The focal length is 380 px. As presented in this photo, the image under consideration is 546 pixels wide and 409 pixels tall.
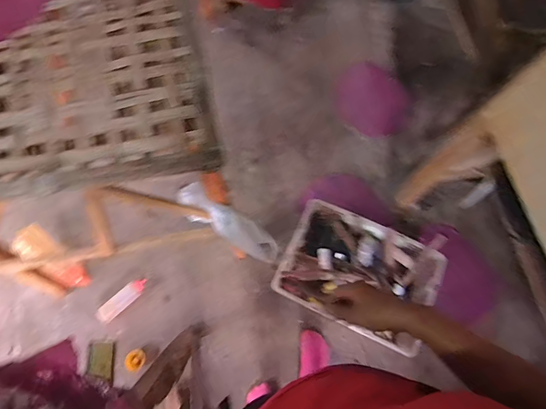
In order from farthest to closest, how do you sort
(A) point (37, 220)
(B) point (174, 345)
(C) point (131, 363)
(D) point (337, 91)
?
(D) point (337, 91), (A) point (37, 220), (C) point (131, 363), (B) point (174, 345)

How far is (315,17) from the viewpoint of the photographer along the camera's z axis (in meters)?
1.885

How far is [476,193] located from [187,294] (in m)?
1.081

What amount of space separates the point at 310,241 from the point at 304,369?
0.435 meters

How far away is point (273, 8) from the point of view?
1.736 meters

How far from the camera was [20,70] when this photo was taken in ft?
1.755

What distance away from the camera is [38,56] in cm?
54.1

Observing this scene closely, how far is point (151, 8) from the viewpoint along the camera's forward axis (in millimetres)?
576

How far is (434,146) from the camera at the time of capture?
1.539 meters

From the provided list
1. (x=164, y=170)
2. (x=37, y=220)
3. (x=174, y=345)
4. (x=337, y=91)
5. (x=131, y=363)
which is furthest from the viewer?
(x=337, y=91)

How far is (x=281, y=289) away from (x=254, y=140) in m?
0.636

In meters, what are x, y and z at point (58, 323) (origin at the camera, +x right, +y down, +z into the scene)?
(-0.780, 0.433, 1.319)

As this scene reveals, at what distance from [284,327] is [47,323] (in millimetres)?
856

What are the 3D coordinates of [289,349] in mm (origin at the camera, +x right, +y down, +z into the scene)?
(56, 519, 1367)

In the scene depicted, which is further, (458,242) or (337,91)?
(337,91)

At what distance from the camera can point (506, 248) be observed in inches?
57.59

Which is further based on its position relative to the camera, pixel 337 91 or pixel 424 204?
pixel 337 91

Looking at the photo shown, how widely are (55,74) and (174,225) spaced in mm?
981

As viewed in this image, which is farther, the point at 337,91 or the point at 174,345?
the point at 337,91

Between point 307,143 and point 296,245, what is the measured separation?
471mm

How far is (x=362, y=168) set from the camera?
153.5cm

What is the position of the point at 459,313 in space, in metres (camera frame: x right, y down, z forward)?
(0.689, 0.407, 1.468)

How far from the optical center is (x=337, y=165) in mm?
1553
